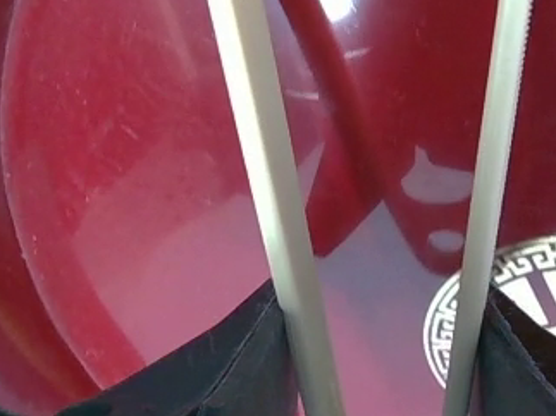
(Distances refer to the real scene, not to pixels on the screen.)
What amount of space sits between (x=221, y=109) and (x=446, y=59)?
47 mm

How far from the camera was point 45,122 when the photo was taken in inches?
6.20

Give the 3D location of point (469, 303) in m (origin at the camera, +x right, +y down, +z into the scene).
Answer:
(0.033, 0.017, 0.114)

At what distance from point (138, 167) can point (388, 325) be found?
7.0 cm

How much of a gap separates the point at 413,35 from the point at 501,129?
0.026 meters

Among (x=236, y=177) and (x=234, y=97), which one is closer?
(x=234, y=97)

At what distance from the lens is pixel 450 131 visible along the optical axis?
12.6cm

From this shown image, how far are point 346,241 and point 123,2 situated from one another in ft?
0.220

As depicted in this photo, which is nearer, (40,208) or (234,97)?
(234,97)

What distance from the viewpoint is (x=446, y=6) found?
0.112m

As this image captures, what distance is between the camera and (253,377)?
0.091 meters

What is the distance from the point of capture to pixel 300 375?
0.122m

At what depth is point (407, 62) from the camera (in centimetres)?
12.1

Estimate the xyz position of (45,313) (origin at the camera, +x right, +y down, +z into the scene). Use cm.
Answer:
(-6.3, 2.9, 19.7)

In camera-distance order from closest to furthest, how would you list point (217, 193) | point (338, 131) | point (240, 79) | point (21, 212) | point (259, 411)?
point (259, 411), point (240, 79), point (338, 131), point (217, 193), point (21, 212)

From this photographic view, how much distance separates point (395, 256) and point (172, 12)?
0.226 feet

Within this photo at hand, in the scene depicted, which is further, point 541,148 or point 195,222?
point 195,222

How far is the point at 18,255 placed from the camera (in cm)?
18.5

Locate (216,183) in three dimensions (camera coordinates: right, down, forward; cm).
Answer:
(-1.3, -0.6, 15.3)

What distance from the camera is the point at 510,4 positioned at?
0.319 ft

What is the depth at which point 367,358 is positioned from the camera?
0.177m

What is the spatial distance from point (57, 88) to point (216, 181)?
0.038 m

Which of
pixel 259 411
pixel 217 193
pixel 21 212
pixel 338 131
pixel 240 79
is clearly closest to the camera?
pixel 259 411
